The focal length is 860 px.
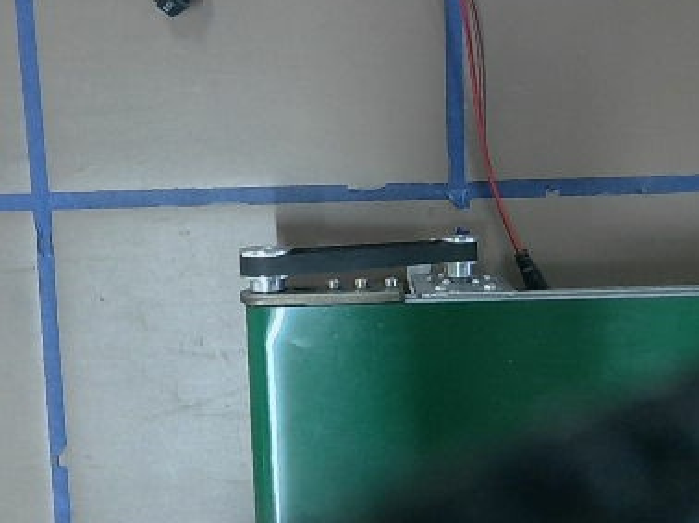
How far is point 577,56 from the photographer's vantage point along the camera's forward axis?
476 millimetres

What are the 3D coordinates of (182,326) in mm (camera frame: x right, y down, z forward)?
(-98, 38, 501)

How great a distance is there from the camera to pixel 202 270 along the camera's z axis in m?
0.496

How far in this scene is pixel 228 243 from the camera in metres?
0.494

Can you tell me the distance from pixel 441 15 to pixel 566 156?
0.346ft

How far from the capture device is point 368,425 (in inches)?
16.99

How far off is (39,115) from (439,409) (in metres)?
0.277

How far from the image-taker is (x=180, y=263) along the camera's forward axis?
1.627 ft

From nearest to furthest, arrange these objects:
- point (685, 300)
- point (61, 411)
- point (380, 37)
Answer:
point (685, 300), point (380, 37), point (61, 411)

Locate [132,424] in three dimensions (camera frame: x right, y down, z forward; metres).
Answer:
(-0.130, 0.097, 0.511)

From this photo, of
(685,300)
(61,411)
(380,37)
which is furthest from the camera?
(61,411)

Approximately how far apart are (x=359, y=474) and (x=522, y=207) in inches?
6.88

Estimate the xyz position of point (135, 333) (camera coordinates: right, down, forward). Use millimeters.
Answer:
(-126, 42, 503)

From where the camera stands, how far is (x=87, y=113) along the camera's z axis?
0.484 meters

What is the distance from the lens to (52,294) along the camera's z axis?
19.69 inches

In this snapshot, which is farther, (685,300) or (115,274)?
(115,274)

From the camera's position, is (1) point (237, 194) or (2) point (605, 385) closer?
(2) point (605, 385)

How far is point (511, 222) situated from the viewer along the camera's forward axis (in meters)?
0.490

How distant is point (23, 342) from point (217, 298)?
119 millimetres

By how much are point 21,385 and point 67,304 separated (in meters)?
0.058

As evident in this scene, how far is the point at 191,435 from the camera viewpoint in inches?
20.12

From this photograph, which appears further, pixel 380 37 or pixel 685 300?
pixel 380 37

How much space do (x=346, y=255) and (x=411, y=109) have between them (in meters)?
0.103
